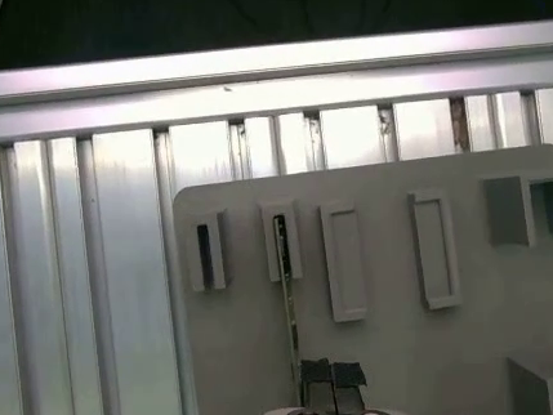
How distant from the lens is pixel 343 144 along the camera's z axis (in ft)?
0.885

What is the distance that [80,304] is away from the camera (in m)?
0.268

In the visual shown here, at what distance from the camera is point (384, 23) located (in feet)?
3.591

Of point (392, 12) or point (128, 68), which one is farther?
point (392, 12)

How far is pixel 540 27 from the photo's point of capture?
0.888 feet

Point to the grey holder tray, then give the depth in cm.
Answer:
[401, 352], 26.3 cm

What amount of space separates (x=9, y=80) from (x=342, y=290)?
20.2 centimetres

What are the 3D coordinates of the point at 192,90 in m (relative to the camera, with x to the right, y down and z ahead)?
(-0.044, -0.062, 0.271)

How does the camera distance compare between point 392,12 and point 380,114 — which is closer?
point 380,114

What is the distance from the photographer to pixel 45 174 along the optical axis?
0.269 meters

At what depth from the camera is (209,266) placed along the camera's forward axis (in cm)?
24.4

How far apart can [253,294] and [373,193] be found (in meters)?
0.080

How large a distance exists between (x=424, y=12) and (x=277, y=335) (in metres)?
1.024

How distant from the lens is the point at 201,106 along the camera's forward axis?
0.271 m

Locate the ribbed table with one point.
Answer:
(41, 295)

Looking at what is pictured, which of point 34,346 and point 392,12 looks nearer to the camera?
point 34,346

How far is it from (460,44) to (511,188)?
3.46 inches

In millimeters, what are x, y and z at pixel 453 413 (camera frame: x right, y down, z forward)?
(91, 106, 264)

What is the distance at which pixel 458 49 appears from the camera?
10.64 inches
